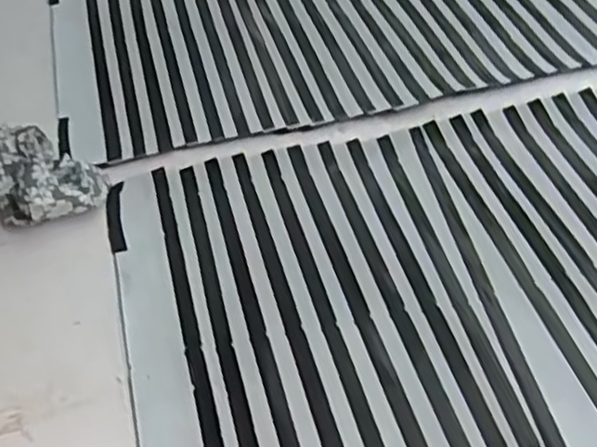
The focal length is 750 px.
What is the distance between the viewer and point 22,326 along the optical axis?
366 millimetres

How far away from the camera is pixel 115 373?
345 mm

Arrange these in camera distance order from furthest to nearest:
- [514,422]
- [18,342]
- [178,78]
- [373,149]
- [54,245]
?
1. [178,78]
2. [373,149]
3. [54,245]
4. [18,342]
5. [514,422]

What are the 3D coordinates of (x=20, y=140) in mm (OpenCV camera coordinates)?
(-154, -46, 416)

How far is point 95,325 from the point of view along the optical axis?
0.364m

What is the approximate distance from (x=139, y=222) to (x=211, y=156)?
0.195 ft

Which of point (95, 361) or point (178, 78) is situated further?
point (178, 78)

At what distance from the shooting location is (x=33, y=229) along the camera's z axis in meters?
0.406

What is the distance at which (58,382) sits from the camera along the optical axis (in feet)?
1.121

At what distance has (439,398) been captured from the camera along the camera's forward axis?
0.325m

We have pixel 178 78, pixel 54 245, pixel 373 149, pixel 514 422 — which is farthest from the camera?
pixel 178 78

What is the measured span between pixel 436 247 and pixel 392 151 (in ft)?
0.248

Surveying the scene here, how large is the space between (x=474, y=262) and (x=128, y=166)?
0.661 ft

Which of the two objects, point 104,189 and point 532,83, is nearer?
point 104,189

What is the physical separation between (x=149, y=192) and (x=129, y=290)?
0.071 m

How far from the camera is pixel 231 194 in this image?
0.424m

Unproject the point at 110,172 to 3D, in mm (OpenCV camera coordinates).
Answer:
(-108, -30, 431)

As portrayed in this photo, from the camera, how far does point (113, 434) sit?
32.1 centimetres

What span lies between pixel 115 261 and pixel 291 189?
0.343 ft

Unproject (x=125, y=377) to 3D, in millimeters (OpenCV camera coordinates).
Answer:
(-79, 71, 345)

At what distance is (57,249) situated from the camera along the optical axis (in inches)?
15.61

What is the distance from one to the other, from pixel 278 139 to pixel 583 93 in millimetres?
189

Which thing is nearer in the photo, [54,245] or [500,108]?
[54,245]
